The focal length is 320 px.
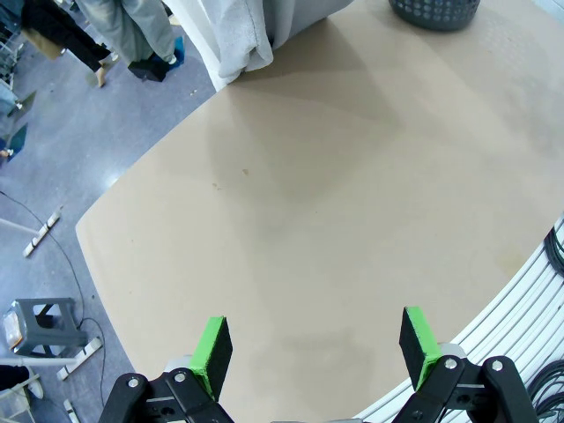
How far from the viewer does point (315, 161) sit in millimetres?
494

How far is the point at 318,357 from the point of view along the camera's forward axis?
0.415 meters

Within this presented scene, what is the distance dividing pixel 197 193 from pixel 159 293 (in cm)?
18.4

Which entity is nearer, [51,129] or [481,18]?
[481,18]

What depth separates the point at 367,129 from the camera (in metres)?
0.486

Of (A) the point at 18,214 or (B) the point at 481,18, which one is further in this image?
(A) the point at 18,214

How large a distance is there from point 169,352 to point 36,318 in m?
1.562

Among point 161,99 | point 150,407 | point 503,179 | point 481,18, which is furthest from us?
point 161,99

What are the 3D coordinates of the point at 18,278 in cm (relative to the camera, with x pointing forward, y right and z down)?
(179.1, -198.6, 48.1)

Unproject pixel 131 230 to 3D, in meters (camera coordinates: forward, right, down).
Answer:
(0.549, -0.278, 0.028)

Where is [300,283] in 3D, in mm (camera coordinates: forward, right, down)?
(450, 28, 97)

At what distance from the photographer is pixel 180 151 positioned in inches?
22.26

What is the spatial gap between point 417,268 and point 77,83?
288.1 centimetres

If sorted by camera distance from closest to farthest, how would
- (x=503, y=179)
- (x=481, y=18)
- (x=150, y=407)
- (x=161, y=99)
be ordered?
(x=150, y=407) < (x=503, y=179) < (x=481, y=18) < (x=161, y=99)

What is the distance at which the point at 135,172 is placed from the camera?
0.583 m

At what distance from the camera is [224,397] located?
430 millimetres

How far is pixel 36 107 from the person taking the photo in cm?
231.0

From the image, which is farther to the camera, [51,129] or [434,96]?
[51,129]

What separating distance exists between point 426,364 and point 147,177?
1.895 ft

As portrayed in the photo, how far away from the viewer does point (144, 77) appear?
1.890 meters

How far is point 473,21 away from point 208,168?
628mm

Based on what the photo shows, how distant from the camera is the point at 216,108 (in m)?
0.571

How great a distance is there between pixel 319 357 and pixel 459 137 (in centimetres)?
39.8
